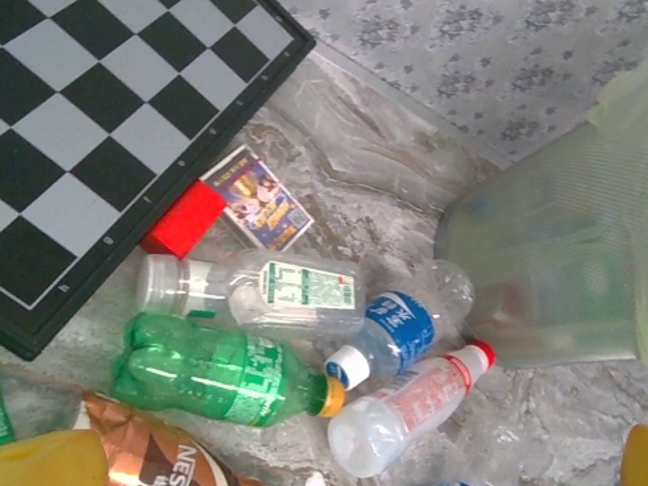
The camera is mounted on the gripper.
(1) Was the camera aimed too far left to have the small red block at (x=185, y=219) centred?
Solution: no
(2) Moving sideways, through which edge could the small red block at (x=185, y=219) leave the frame after the shorter trip: left or right?
Solution: left
